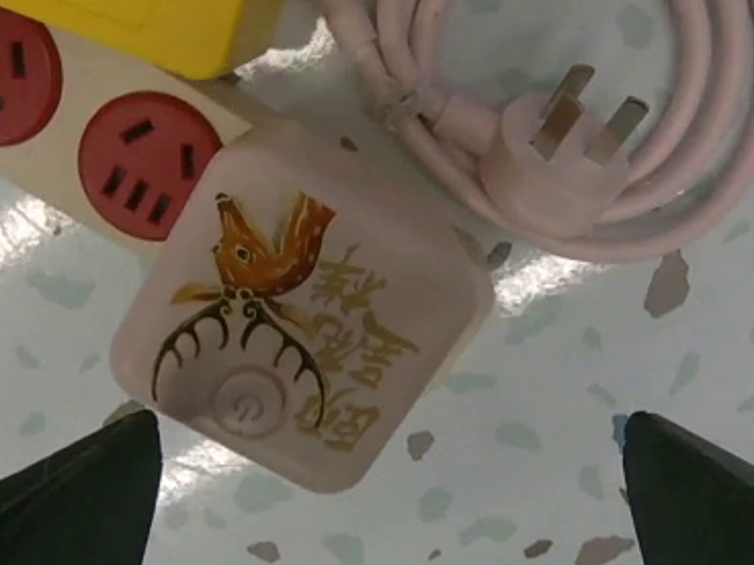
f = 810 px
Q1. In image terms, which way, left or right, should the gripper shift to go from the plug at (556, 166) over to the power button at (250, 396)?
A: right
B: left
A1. B: left

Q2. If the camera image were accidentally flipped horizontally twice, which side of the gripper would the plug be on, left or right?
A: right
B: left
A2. A: right

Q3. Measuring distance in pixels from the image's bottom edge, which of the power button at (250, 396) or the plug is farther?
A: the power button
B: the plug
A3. B: the plug

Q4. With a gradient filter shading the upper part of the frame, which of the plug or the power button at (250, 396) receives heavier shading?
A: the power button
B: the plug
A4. B: the plug

